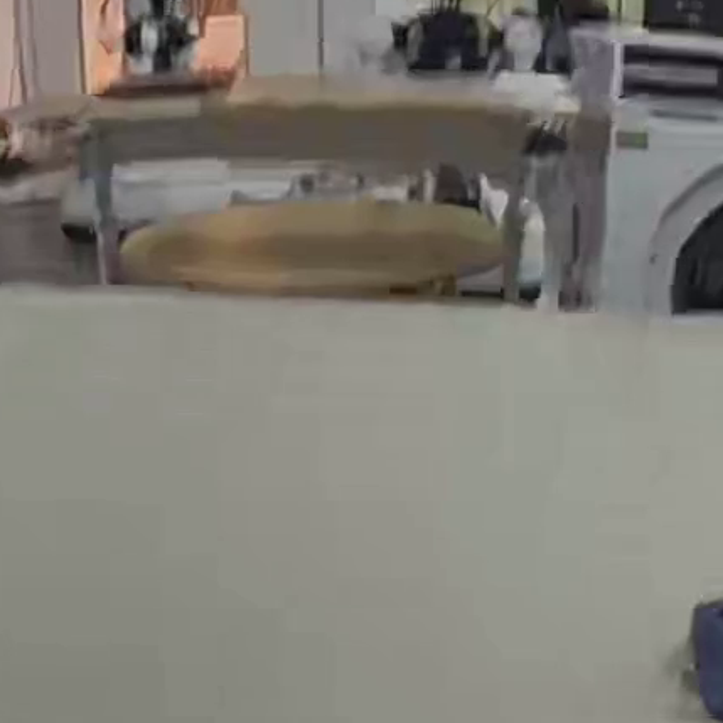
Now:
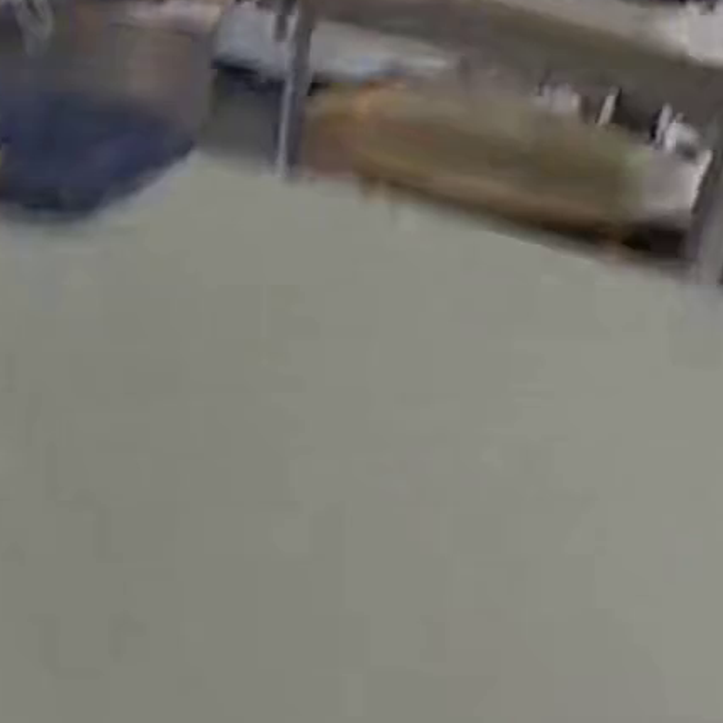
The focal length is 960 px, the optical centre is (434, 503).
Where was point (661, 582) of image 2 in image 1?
[373, 553]
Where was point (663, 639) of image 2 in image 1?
[366, 601]
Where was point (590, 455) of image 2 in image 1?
[316, 462]
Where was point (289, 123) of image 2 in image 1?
[106, 260]
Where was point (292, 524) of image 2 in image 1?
[7, 564]
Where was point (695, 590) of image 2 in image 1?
[410, 555]
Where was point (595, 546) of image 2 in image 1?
[307, 535]
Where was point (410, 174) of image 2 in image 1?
[221, 283]
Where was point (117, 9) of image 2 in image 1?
out of view
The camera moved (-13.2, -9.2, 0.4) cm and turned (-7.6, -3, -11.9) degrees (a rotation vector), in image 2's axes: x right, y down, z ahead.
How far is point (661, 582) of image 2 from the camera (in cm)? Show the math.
Match in image 1: (373, 553)
Lens distortion: small
Corrected for the turn = (373, 553) rotated by (7.6, 3, 11.9) degrees = (427, 418)
Parallax in x = 427 − 661 = -234 px
Pixels from centre = 427 − 434 = -7 px
Depth = (focal length × move right − pixels from centre × move ahead) ÷ parallax = (960 × (-13.2) − (-7) × 0.4) ÷ (-234) = (-12672 − (-2.8)) ÷ (-234) = -12669.2 ÷ (-234) = 54.1 cm
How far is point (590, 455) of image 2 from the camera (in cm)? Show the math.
Match in image 1: (316, 462)
Lens distortion: small
Corrected for the turn = (316, 462) rotated by (7.6, 3, 11.9) degrees = (389, 316)
Parallax in x = 389 − 590 = -201 px
Pixels from centre = 389 − 434 = -45 px
Depth = (focal length × move right − pixels from centre × move ahead) ÷ parallax = (960 × (-13.2) − (-45) × 0.4) ÷ (-201) = (-12672 − (-18)) ÷ (-201) = -12654 ÷ (-201) = 63.0 cm
